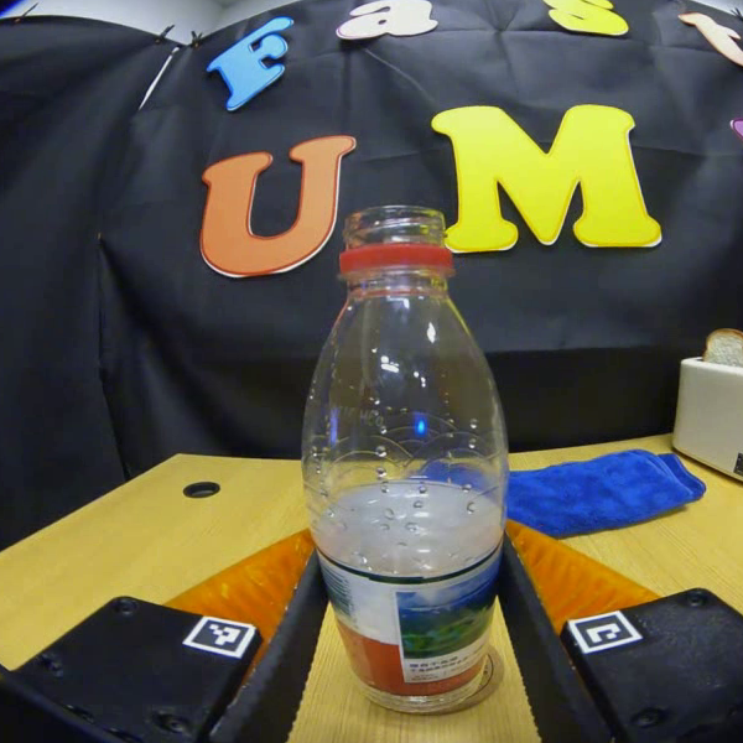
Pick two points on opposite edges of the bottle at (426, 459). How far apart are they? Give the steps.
Physical span ≈ 5.5 cm
Edges: (302, 459), (505, 459)
Span in the image = 505 − 302 = 203 px
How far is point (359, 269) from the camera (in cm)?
9.7
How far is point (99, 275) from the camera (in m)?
0.558
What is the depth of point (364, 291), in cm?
9.9
